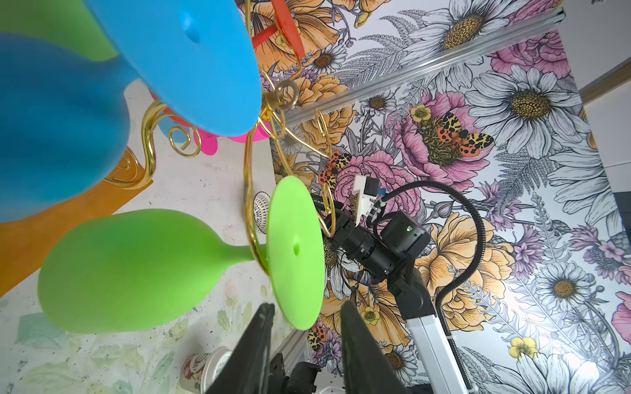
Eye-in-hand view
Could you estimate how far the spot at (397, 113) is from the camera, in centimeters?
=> 78.5 cm
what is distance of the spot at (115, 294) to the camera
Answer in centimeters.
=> 13.0 cm
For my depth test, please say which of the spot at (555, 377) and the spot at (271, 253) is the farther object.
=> The spot at (555, 377)
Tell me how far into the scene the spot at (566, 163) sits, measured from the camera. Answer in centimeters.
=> 61.6 cm
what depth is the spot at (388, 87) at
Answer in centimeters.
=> 79.5 cm
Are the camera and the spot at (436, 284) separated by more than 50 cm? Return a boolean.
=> True
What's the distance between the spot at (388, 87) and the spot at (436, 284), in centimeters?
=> 64.7 cm
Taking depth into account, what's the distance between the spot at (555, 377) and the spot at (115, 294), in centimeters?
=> 99.8 cm
